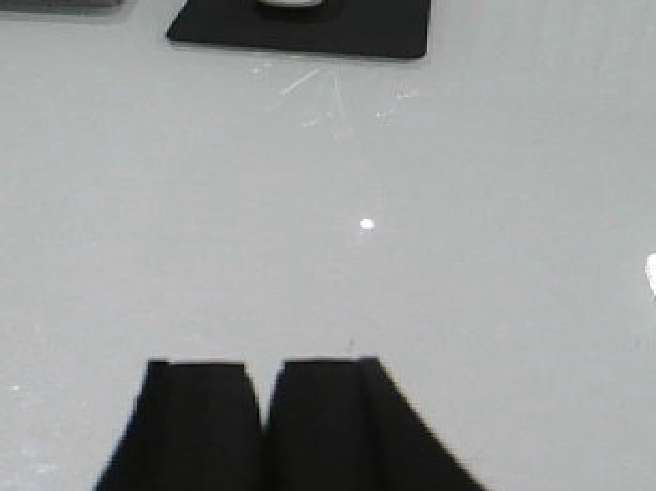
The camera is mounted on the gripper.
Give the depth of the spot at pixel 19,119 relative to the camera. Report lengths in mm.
480
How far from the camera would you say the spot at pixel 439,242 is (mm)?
412
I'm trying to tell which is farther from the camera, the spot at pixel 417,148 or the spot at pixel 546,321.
spot at pixel 417,148
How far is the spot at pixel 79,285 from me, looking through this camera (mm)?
376
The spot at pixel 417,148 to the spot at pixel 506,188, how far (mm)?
52
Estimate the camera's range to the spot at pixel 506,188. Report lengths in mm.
449
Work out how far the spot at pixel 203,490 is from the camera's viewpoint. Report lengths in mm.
91
